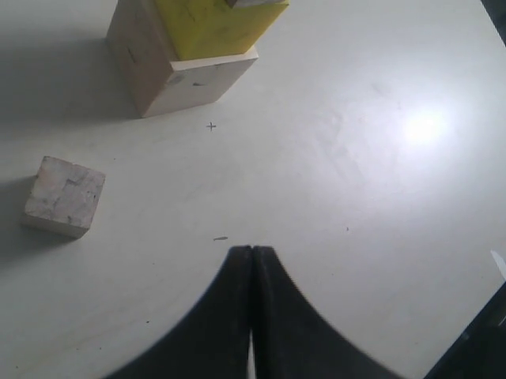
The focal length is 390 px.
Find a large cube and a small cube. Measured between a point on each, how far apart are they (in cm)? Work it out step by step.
Large cube: pixel (166, 84), depth: about 28.6 cm
Small cube: pixel (60, 207), depth: about 24.1 cm
Difference in the image plane: about 10.2 cm
Depth difference = 28.6 - 24.1 = 4.5 cm
Total distance = sqrt(difference in the image plane^2 + depth difference^2) = sqrt(10.2^2 + 4.5^2) = 11.1 cm
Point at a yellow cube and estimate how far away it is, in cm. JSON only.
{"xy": [204, 28], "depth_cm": 24.4}
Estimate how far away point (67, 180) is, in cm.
24.8
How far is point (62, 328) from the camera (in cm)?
25.6
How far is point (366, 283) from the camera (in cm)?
40.1
